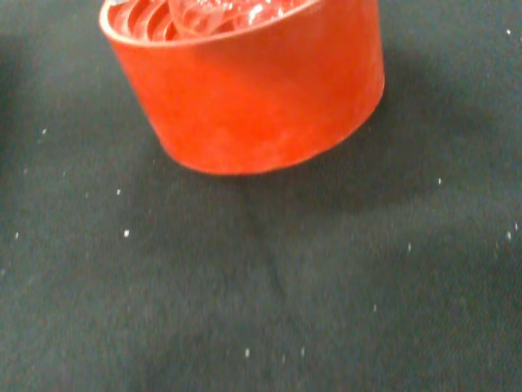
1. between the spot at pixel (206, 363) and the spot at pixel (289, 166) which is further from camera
the spot at pixel (289, 166)
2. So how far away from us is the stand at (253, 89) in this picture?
~149 millimeters
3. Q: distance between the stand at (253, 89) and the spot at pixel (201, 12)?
~39 millimeters
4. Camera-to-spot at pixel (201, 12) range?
~168 millimeters
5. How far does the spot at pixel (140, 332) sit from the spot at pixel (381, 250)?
~69 millimeters
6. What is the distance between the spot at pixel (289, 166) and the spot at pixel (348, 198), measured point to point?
~26 millimeters
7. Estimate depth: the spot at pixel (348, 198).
~152 millimeters
